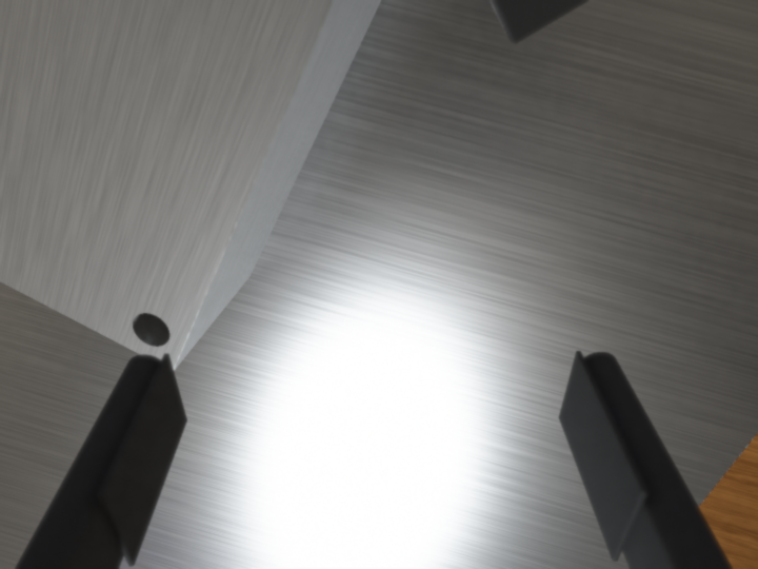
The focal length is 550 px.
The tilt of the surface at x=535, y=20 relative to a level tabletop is 0°.
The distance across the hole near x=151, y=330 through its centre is 1.4 cm.
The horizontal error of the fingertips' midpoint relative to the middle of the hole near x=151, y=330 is 9.6 cm.
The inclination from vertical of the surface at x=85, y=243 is 90°.
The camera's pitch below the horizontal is 60°.
